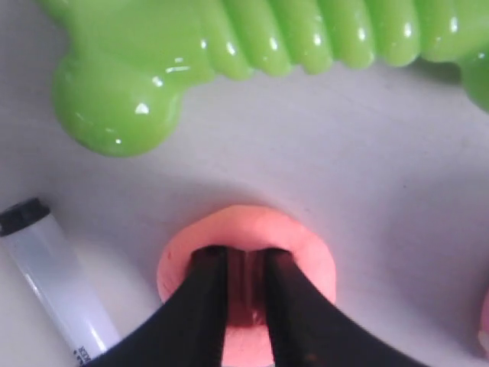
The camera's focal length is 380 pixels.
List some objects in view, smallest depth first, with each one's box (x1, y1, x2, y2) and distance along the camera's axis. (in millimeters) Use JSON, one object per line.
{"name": "green bone toy", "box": [37, 0, 489, 156], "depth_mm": 86}
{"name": "pink object", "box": [157, 206, 336, 367], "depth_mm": 110}
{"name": "white marker", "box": [0, 199, 120, 365], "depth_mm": 114}
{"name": "pink object", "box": [478, 293, 489, 358], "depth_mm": 121}

